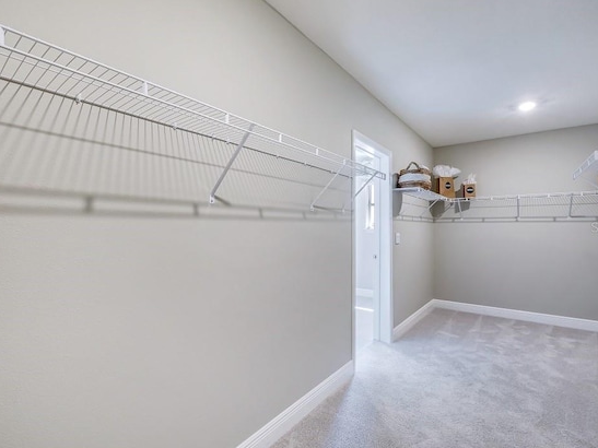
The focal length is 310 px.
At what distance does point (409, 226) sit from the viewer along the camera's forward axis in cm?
376

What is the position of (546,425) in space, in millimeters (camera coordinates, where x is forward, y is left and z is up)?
(1881, -1523, -1242)

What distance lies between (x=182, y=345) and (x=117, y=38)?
1178 mm

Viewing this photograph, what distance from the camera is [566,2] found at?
5.49 ft

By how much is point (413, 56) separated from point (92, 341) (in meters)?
2.49

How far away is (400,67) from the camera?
7.77ft

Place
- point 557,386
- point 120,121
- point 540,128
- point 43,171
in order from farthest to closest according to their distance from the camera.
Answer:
point 540,128, point 557,386, point 120,121, point 43,171

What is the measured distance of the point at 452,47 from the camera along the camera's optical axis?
2.09m

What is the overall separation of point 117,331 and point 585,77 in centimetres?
360

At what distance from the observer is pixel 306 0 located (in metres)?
1.70

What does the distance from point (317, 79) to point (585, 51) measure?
1.86m

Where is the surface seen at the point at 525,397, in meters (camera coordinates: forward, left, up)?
(2.19, -1.62, -1.24)

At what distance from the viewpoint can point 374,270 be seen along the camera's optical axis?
10.9ft

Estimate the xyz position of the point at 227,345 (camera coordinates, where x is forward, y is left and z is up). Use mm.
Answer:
(1474, 336, -581)

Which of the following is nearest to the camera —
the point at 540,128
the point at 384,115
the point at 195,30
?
the point at 195,30

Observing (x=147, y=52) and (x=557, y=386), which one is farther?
(x=557, y=386)

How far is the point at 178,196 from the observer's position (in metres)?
1.28

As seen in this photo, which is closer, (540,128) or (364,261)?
(540,128)

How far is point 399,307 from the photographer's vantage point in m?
3.46

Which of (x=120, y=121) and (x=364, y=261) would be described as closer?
(x=120, y=121)

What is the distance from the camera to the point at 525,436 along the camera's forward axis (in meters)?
1.78

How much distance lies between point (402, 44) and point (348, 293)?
1.81m

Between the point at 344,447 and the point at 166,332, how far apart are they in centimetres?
121
